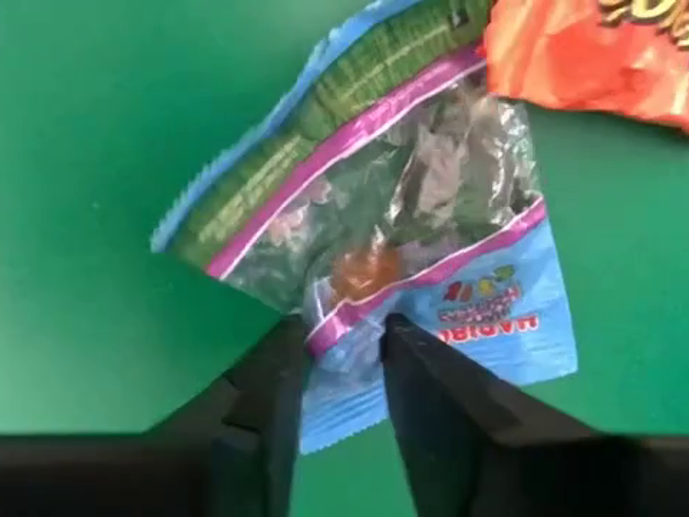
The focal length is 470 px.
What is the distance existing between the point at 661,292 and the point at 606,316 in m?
0.016

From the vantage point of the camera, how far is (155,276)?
3.69 inches

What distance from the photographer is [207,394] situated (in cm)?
6.5

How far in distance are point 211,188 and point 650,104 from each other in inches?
3.11

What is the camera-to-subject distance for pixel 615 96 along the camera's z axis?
8.2 cm

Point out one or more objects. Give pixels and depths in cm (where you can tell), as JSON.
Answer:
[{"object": "clear sweet bag", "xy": [389, 244]}, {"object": "orange wrapper", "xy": [627, 58], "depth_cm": 7.6}]

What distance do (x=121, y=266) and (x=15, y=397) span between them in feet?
0.132

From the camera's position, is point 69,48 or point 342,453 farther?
point 342,453

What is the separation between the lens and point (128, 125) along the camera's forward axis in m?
0.083

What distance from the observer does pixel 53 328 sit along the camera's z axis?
9.3 cm

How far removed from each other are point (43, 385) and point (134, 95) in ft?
0.217

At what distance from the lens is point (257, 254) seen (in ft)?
0.303

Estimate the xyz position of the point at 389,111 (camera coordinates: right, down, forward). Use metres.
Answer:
(0.008, -0.026, 0.085)

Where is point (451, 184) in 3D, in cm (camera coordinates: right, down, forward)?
(2.0, -1.4, 9.1)

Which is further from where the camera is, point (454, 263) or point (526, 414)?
point (454, 263)

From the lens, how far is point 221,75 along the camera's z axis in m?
0.084

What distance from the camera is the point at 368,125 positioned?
0.085 meters
